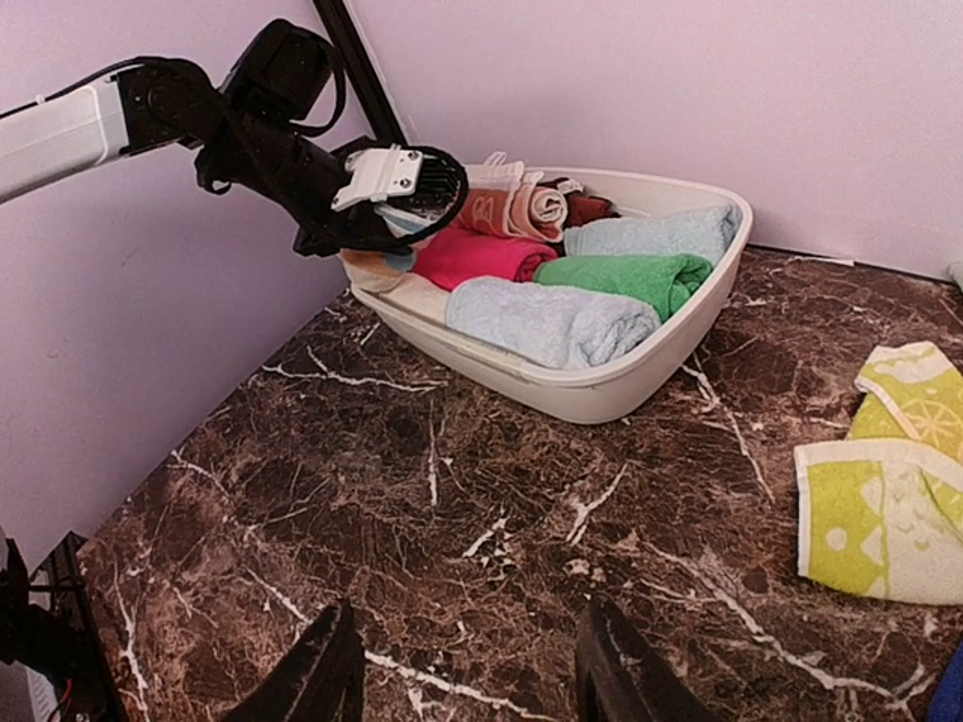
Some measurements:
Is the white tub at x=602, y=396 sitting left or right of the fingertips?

right

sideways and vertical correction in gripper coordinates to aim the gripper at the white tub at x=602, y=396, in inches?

3.5 inches to the right / 3.0 inches down

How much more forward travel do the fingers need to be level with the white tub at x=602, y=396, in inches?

9.1 inches

